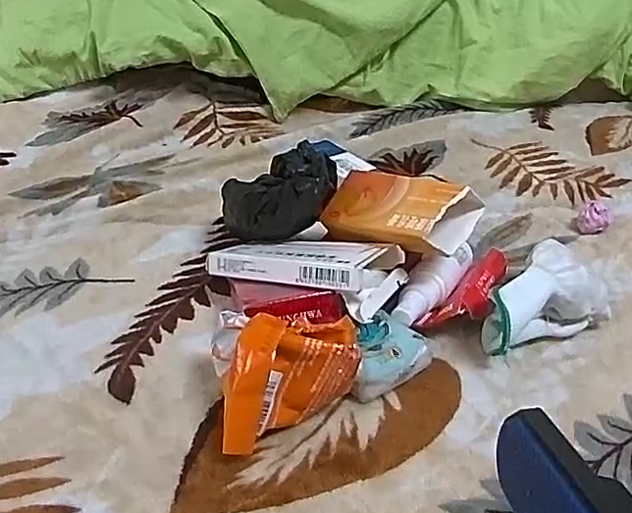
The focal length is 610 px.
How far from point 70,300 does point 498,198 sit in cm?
37.4

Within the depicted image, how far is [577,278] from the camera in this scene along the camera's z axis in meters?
0.36

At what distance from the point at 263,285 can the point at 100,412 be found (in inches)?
4.83

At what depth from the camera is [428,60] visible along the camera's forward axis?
745mm

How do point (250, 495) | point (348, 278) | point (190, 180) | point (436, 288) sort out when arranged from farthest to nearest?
1. point (190, 180)
2. point (436, 288)
3. point (348, 278)
4. point (250, 495)

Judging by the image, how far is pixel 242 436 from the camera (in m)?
0.27

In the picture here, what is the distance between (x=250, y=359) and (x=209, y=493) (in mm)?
67

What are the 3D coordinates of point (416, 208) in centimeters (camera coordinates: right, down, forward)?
(6.1, -2.9, 36.0)

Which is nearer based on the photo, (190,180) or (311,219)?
(311,219)

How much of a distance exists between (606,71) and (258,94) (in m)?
0.51

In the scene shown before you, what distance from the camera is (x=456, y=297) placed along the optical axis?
369 mm

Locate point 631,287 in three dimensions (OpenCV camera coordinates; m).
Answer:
(0.240, 0.025, 0.413)

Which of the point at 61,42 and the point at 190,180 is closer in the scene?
the point at 190,180

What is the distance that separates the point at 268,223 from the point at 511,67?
0.49 metres

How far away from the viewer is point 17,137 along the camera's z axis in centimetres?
64.8

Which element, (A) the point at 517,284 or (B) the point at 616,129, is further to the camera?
(B) the point at 616,129

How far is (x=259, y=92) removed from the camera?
2.460ft

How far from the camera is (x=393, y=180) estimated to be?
1.284 ft

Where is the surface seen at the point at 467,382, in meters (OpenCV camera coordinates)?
(0.089, 0.073, 0.339)

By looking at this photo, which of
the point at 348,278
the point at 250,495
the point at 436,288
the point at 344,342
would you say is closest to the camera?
the point at 250,495

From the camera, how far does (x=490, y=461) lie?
28.4cm

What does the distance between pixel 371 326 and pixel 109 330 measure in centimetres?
16.5

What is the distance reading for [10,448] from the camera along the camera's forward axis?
0.28 m
